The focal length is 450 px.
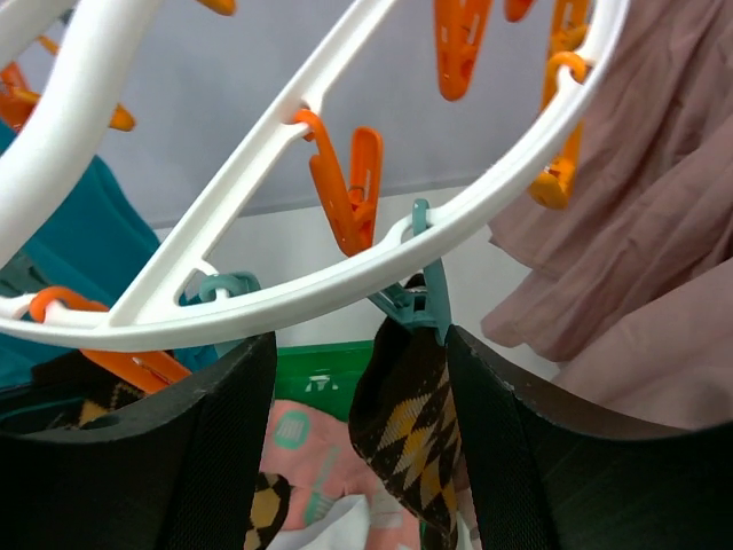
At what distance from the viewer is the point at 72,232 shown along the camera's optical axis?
0.472m

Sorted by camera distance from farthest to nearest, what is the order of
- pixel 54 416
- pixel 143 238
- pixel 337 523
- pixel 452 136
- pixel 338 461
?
pixel 452 136 → pixel 143 238 → pixel 338 461 → pixel 337 523 → pixel 54 416

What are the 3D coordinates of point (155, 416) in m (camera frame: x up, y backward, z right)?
(-0.025, -0.079, -0.037)

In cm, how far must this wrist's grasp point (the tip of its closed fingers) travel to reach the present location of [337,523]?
34.4

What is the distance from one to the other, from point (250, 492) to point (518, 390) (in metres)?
0.073

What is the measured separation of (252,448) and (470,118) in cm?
64.2

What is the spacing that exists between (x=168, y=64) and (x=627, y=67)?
22.51 inches

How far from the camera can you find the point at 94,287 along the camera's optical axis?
0.480 metres

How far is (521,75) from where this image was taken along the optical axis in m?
0.608

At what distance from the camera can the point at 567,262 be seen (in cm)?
28.8

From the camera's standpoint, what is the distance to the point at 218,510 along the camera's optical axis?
0.300 feet

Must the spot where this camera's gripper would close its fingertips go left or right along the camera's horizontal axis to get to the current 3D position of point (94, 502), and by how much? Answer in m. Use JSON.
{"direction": "left", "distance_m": 0.032}

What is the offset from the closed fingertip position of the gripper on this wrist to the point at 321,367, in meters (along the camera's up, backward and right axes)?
(-0.093, -0.410, -0.052)

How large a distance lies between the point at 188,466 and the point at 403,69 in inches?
24.39

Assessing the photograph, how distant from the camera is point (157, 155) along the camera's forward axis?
718 millimetres

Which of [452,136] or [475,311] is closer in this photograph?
[475,311]

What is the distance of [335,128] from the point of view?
680 mm

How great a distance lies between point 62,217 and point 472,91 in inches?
21.05

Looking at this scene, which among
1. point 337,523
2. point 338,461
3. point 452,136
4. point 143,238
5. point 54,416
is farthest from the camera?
point 452,136

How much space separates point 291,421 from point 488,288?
30.7cm

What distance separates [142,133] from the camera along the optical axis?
2.244 ft

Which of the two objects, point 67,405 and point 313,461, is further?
point 313,461

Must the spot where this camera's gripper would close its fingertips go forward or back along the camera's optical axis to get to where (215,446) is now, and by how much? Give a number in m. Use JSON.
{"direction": "back", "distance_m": 0.059}

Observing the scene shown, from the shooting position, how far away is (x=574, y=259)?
0.284 meters

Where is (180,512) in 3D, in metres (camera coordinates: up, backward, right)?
(-0.039, -0.073, -0.030)

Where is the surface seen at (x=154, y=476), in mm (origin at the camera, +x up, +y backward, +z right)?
(-29, -64, -30)

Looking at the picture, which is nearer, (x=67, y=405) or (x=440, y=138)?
(x=67, y=405)
